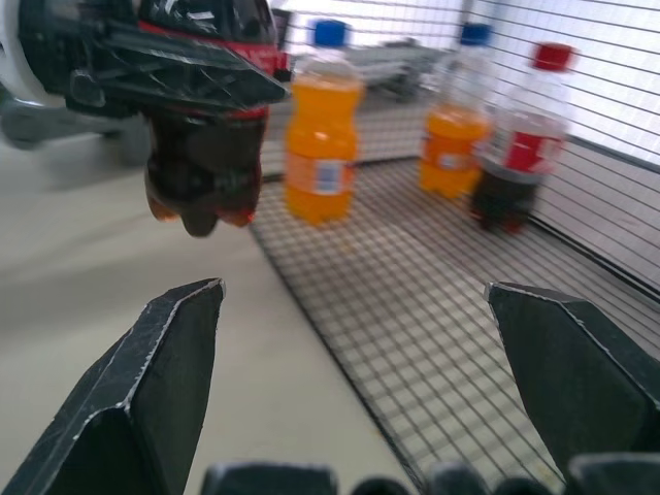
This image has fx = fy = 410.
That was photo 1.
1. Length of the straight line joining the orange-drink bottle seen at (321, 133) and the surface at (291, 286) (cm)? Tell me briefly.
Just about 12.1 centimetres.
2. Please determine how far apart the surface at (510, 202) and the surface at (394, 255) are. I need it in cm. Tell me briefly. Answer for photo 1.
I'd say 11.4 centimetres.
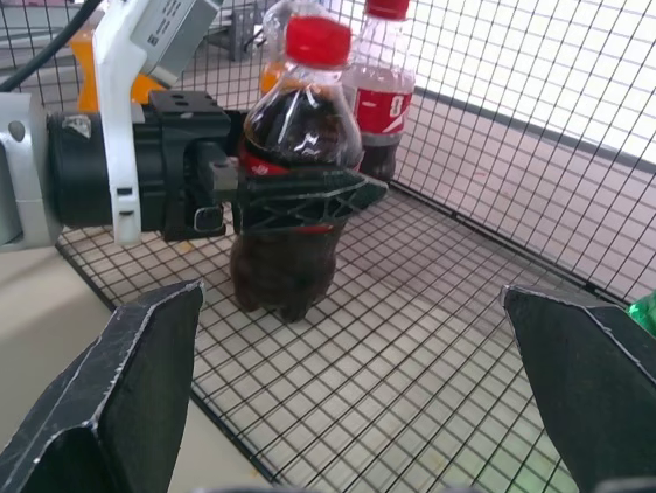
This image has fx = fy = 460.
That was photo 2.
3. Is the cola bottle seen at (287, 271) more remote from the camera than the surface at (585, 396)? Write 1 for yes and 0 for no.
1
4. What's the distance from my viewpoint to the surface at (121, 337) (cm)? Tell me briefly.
Roughly 6.9 centimetres from the viewpoint.
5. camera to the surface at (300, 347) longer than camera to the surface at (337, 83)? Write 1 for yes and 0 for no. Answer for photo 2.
1
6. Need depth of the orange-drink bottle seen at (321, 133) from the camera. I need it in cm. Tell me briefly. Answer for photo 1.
I'd estimate 31.8 centimetres.
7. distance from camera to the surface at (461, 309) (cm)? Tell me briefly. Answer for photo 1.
Close to 29.4 centimetres.
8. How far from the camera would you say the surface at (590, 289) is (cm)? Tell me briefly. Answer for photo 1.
About 32.3 centimetres from the camera.
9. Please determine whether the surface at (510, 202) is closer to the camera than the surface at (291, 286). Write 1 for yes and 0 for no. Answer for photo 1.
0
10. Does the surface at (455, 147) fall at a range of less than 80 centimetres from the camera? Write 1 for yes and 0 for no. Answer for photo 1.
1
